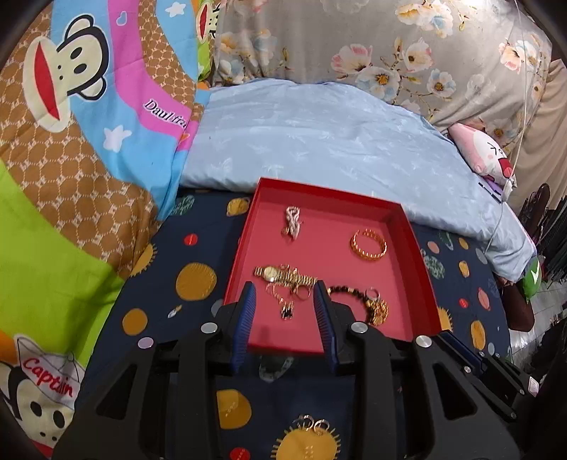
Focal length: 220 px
Along the viewing direction, how far away is the point at column 436, row 183? Give it in inches. Return JSON.
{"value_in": 18.2}
I want to know how far the point at column 412, row 244 is from the camera. Give it in inches. Return JSON.
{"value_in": 11.1}
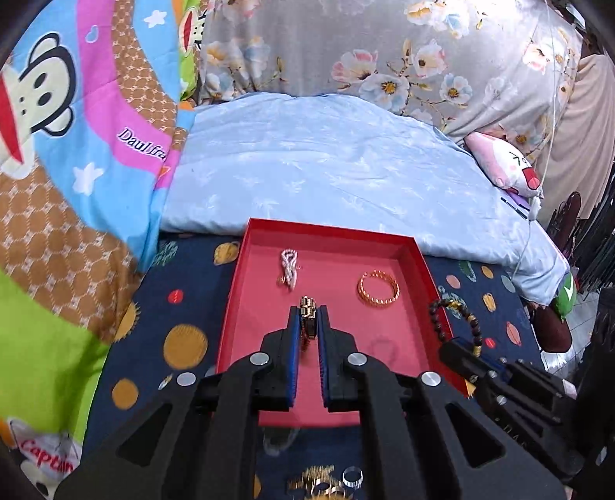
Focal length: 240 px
Along the viewing direction, how far away is the point at column 148, row 295? Give it in inches. Return JSON.
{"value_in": 9.9}
I want to know how far the point at column 408, row 314 is from the camera. Give it in inches. Return JSON.
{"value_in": 11.5}
